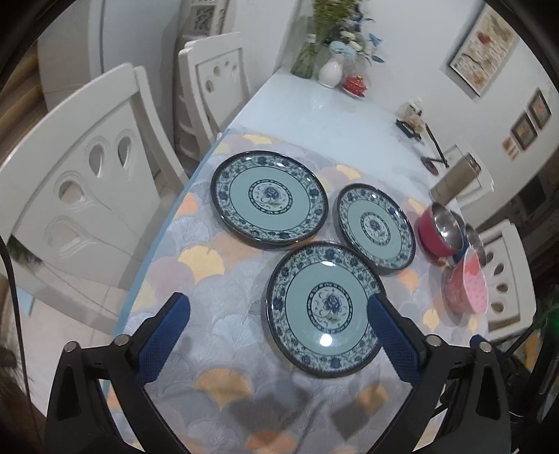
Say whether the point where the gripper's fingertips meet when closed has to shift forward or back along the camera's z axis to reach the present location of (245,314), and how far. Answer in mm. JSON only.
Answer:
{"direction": "forward", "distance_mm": 93}

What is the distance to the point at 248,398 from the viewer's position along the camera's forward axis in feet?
0.574

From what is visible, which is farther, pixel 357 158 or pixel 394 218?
pixel 357 158

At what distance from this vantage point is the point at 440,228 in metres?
0.369

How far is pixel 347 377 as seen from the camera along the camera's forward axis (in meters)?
0.209

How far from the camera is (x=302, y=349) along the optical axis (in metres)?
0.212

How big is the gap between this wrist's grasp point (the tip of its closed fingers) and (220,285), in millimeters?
122

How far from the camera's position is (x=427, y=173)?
589 mm

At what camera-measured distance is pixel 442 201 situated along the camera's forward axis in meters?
0.478

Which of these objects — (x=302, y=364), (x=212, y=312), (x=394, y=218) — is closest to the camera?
(x=302, y=364)

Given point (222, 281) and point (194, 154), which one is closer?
point (222, 281)

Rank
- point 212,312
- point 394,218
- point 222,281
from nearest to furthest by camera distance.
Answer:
point 212,312
point 222,281
point 394,218

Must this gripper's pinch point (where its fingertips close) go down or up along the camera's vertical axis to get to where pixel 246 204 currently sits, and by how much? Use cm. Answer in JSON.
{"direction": "up", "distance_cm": 7.4}

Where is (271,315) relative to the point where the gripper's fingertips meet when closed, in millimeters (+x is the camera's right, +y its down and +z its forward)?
(-5, 53, 85)

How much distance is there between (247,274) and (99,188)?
257mm

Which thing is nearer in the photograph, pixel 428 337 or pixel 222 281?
pixel 428 337

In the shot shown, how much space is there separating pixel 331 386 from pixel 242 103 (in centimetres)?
80.0

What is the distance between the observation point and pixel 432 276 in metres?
0.334

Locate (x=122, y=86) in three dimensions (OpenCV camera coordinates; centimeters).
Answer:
(-23.1, -21.9, 20.1)

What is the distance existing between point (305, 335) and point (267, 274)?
8.6 centimetres

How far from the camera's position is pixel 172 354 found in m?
0.178

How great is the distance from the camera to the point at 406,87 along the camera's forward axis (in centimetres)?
68.9

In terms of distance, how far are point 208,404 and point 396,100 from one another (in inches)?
47.04

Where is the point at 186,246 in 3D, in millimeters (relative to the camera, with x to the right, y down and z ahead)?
(-108, 17, 242)

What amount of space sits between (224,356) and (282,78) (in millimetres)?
849

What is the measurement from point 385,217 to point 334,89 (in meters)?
0.694

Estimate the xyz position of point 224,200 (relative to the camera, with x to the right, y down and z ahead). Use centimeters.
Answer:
(-7.1, -4.3, 28.5)
